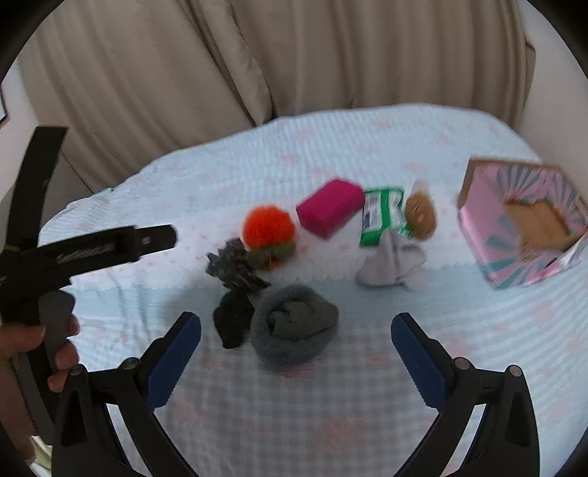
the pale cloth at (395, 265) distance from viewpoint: 26.6 centimetres
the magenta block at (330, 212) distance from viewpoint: 30.3 centimetres
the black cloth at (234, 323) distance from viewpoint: 25.9 centimetres
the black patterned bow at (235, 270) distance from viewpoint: 28.9 centimetres
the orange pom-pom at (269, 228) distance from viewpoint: 28.5 centimetres
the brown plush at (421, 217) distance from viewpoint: 26.8 centimetres
